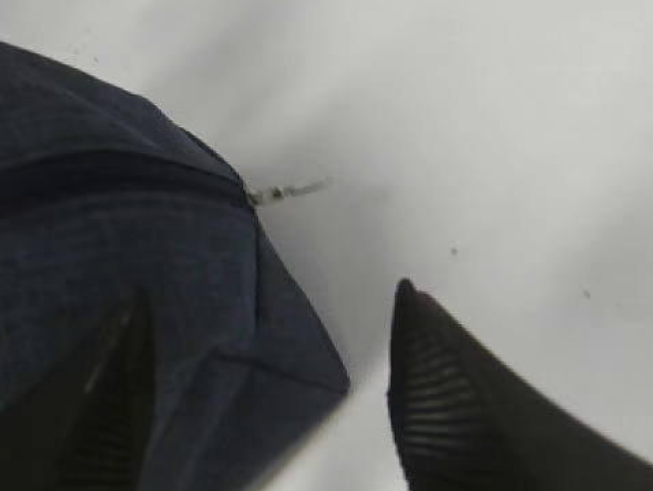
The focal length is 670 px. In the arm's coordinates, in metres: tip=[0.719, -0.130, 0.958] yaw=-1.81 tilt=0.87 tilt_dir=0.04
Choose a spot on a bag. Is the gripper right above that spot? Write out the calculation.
Bag: pixel (84, 349)
Where the gripper would land: (390, 410)
Error right in the image ~ -0.019 m
Error up in the image ~ -0.007 m (measured in the arm's xy plane; from this camera angle, the point appears above the landing spot)
Image right, in the arm's axes = (cos(yaw), sin(yaw)) = (cos(-1.81), sin(-1.81)) = (-0.237, -0.972)
Image up, in the arm's axes = (-sin(yaw), cos(yaw)) = (0.972, -0.237)
Move = error right * image right + error up * image up = -0.019 * (-0.237, -0.972) + (-0.007) * (0.972, -0.237) = (-0.002, 0.020) m
Target = tip + move = (0.719, -0.130) + (-0.002, 0.020) = (0.717, -0.110) m
Distance to move = sqrt((-0.002)**2 + 0.020**2) = 0.02010 m
Lined up (within 0.02 m)? 0.02010 >= 0.02, so no
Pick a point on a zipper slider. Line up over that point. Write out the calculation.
Zipper slider: pixel (271, 194)
Where the gripper would land: (390, 410)
Error right in the image ~ -0.049 m
Error up in the image ~ 0.101 m
Image right, in the arm's axes = (cos(yaw), sin(yaw)) = (cos(-1.81), sin(-1.81)) = (-0.237, -0.972)
Image up, in the arm's axes = (-sin(yaw), cos(yaw)) = (0.972, -0.237)
Move = error right * image right + error up * image up = -0.049 * (-0.237, -0.972) + 0.101 * (0.972, -0.237) = (0.110, 0.024) m
Target = tip + move = (0.719, -0.130) + (0.110, 0.024) = (0.829, -0.106) m
Distance to move = sqrt(0.110**2 + 0.024**2) = 0.113 m
Lined up already (within 0.02 m)? 0.113 >= 0.02, so no
